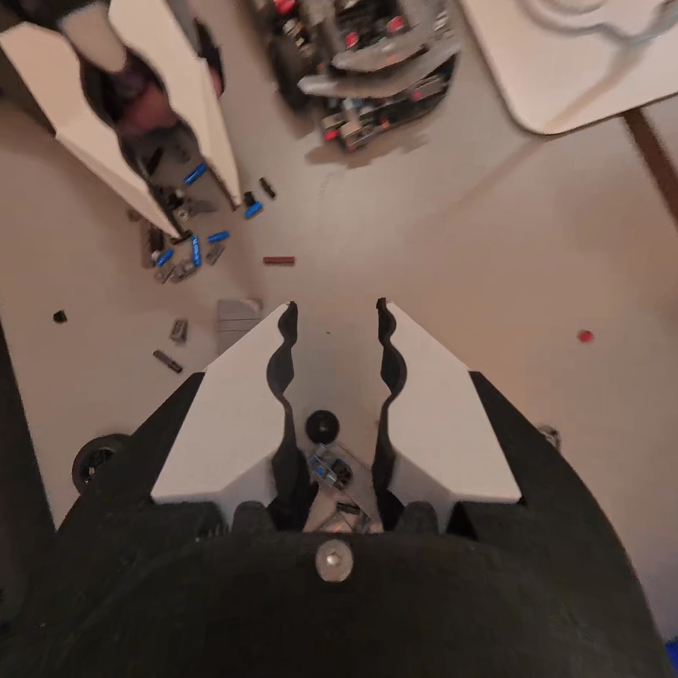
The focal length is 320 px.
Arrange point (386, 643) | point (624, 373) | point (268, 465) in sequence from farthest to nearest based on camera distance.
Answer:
point (624, 373)
point (268, 465)
point (386, 643)

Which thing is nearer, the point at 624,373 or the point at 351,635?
the point at 351,635

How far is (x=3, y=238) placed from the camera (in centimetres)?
25.1

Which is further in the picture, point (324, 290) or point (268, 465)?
point (324, 290)

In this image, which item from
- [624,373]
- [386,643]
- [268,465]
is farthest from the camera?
[624,373]

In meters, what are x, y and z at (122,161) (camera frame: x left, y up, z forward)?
(0.103, 0.083, 0.153)

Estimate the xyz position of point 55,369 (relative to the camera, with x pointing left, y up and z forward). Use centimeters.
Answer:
(21.0, -2.3, 24.0)

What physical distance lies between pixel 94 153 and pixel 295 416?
0.605 ft

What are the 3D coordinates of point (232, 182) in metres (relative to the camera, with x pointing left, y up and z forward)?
(0.056, 0.082, 0.170)

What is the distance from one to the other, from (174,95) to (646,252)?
1.056 feet

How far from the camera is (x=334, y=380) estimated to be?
0.777ft

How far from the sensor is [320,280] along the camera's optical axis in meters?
0.244

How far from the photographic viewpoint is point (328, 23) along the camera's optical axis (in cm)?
20.2

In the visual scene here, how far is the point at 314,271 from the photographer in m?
0.245

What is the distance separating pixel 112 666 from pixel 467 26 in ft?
1.279

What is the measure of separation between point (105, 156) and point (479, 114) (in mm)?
259

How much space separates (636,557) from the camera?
0.722ft

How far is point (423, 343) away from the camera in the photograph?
0.344ft

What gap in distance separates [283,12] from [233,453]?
1.018 ft

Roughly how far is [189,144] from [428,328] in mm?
236

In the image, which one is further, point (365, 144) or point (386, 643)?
point (365, 144)

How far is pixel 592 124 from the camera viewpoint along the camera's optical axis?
0.251 m

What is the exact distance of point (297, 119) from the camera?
0.257m
